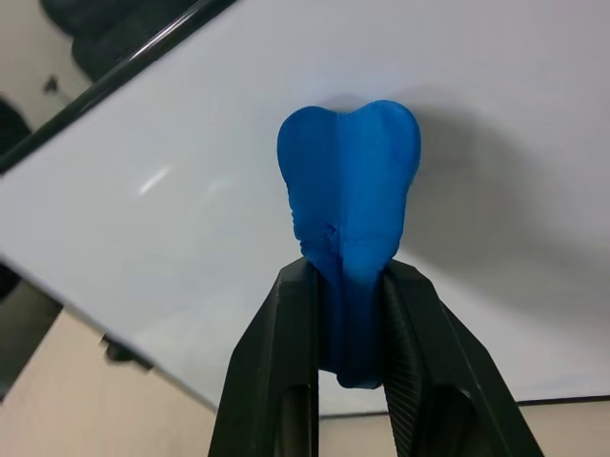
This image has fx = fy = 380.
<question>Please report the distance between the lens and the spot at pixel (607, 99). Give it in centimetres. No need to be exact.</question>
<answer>The spot at pixel (607, 99) sits about 9 cm away.</answer>
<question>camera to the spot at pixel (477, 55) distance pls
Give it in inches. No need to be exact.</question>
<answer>Roughly 3 in.</answer>
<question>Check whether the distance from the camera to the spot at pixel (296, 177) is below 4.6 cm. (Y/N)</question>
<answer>N</answer>
